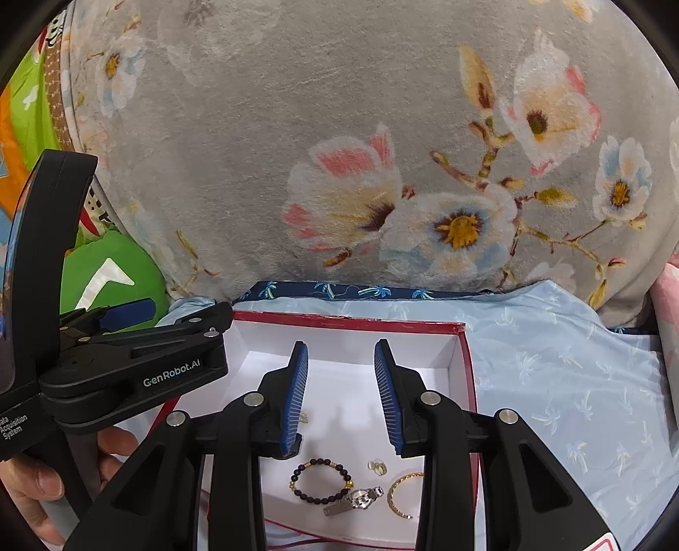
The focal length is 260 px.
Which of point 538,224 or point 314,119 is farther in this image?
point 538,224

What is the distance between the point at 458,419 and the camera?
0.218ft

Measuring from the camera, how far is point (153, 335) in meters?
0.087

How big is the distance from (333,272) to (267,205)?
16.0 centimetres

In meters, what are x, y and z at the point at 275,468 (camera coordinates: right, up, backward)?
(-0.079, -0.219, -0.252)

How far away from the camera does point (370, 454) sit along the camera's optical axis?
25.8 cm

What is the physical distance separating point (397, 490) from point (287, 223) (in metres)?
0.387

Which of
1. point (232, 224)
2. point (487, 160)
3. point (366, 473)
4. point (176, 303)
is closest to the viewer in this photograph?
point (366, 473)

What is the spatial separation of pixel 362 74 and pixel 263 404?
12.16 inches

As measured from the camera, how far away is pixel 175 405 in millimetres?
250

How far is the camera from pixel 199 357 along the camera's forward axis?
0.095 m

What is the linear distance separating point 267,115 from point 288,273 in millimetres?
279

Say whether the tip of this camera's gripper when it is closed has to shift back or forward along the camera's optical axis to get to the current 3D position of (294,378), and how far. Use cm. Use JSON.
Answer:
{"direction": "back", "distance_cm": 3.7}

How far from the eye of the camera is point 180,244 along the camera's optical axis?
0.447 m

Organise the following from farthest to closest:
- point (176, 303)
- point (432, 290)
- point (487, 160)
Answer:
point (176, 303) > point (432, 290) > point (487, 160)

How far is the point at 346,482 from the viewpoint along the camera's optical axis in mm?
230

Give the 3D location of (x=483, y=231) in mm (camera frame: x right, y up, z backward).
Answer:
(207, 79, -340)

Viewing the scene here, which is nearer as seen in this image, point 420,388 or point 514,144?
point 420,388

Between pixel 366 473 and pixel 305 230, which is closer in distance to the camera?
pixel 366 473

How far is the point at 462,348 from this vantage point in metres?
0.274

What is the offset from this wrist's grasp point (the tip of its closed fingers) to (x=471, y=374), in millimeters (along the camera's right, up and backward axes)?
(130, -53, -102)

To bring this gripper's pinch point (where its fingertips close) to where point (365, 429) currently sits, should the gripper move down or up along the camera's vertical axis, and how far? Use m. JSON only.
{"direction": "down", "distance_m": 0.141}

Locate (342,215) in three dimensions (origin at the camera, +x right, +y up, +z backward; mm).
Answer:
(1, 98, -366)

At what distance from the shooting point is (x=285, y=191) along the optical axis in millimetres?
346

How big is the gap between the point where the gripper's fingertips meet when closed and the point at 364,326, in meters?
0.195
